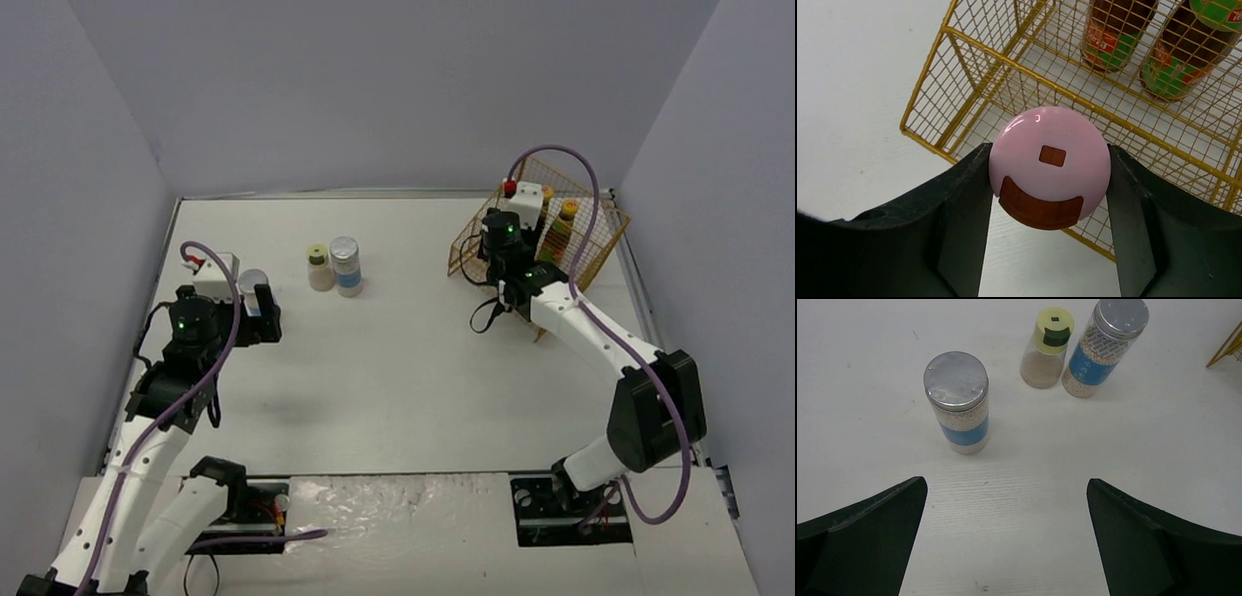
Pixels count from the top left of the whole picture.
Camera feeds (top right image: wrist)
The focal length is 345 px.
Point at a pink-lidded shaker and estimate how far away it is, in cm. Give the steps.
Location: (1051, 158)
Endpoints: (1049, 107), (1049, 229)
Size in pixels = 229 − 107 = 122 px
Physical size ≈ 4.7 cm
Distance from the camera = focal length × physical size / size in pixels = 345 × 4.7 / 122 = 13.3 cm
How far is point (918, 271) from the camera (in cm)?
7.0
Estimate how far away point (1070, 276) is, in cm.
31.3
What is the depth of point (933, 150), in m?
0.238
